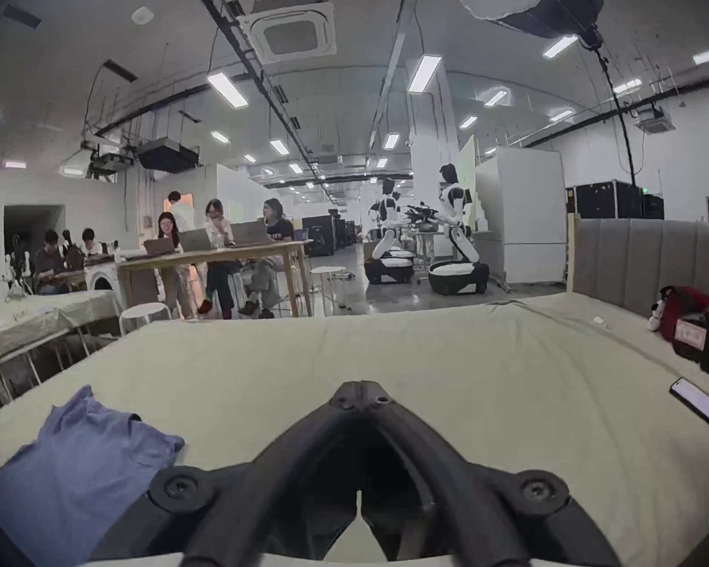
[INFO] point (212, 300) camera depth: 2.43 metres.
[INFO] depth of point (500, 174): 2.56 metres.
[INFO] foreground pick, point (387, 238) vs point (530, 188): Point (530, 188).
